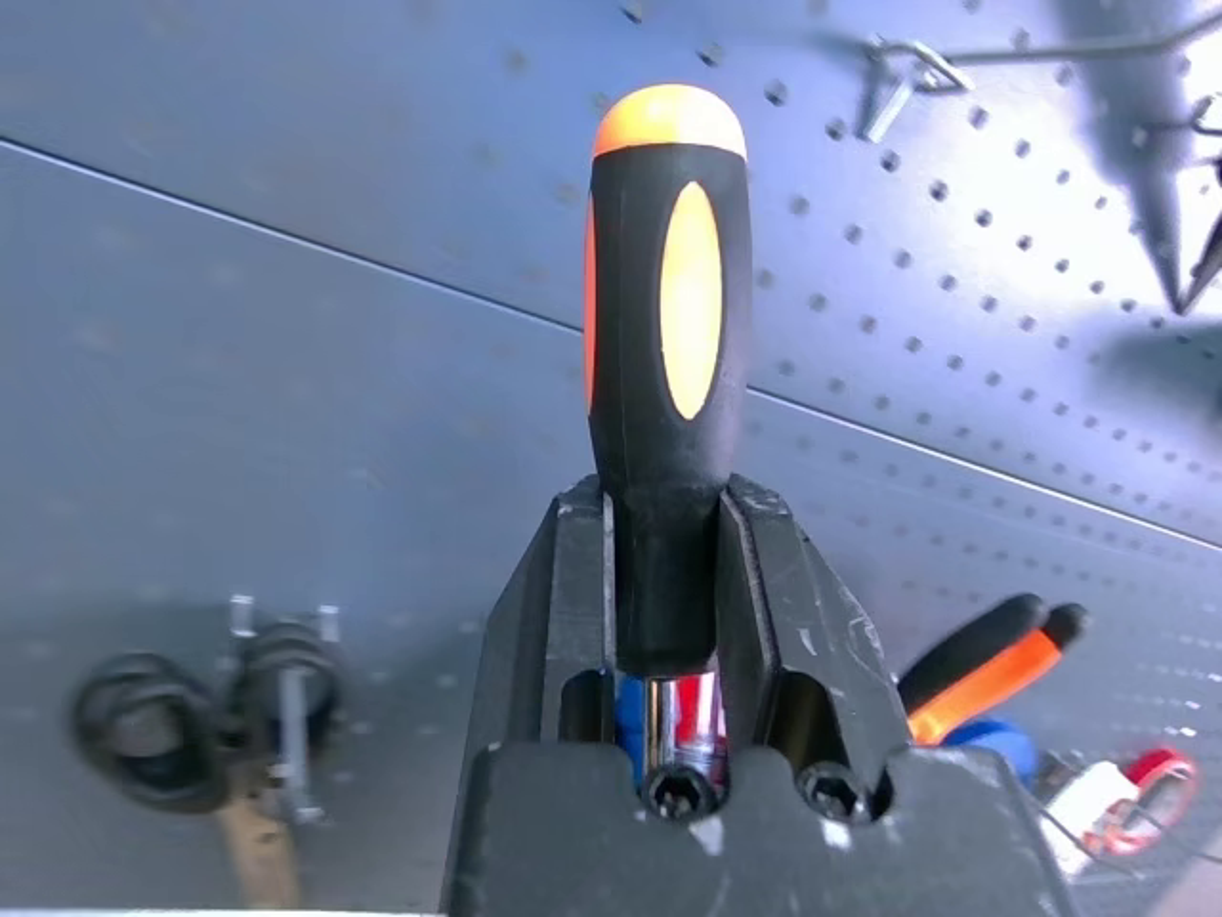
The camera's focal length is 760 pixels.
The screwdriver seen at x=669, y=220 — real length? approximately 3.4 inches
Can you estimate how wide the screwdriver seen at x=669, y=220 actually is? approximately 1.0 inches
how far away is the pegboard seen at x=291, y=230 from the camera in this shot approximately 7.7 inches
Estimate how far from the lens the screwdriver seen at x=669, y=220 is. approximately 4.2 inches
